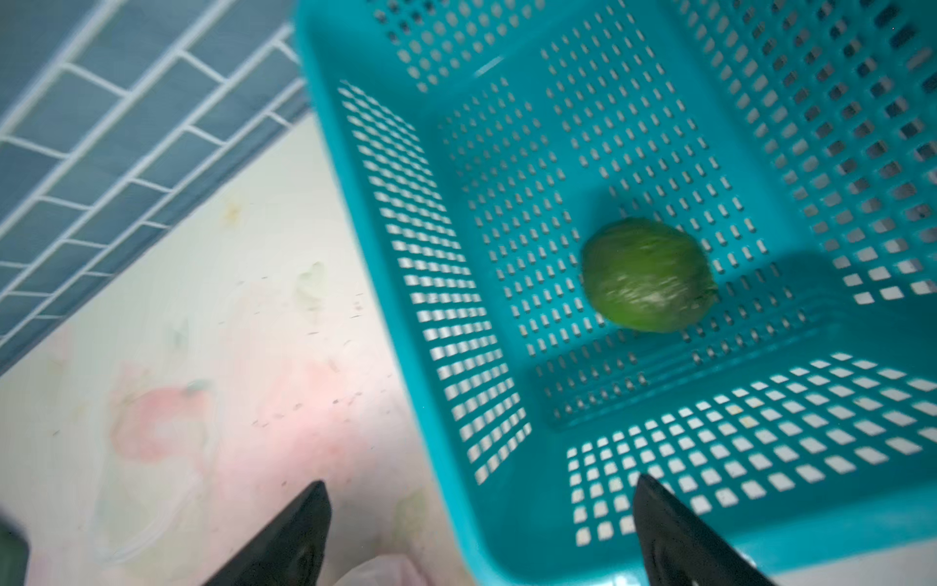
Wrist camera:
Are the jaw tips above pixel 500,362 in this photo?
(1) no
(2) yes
1
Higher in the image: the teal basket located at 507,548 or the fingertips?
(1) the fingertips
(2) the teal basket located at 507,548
1
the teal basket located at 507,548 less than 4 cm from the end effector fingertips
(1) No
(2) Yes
1
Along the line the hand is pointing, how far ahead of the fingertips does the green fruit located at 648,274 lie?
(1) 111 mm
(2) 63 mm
1
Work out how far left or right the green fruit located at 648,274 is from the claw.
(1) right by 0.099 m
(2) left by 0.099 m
1
